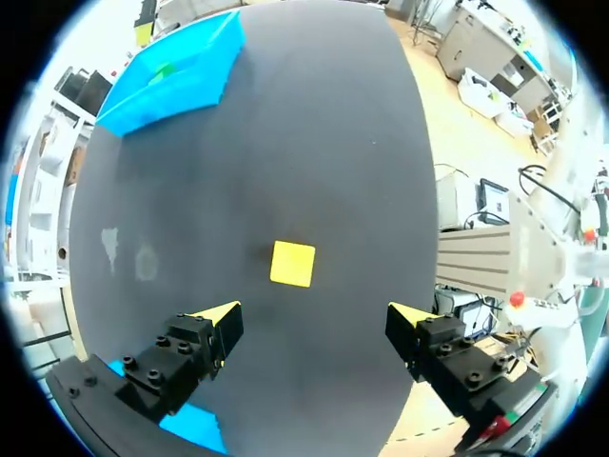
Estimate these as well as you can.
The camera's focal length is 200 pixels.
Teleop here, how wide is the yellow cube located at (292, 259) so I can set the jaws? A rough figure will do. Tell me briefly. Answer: Around 30 mm across.
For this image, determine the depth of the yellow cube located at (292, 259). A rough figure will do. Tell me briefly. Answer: About 147 mm.
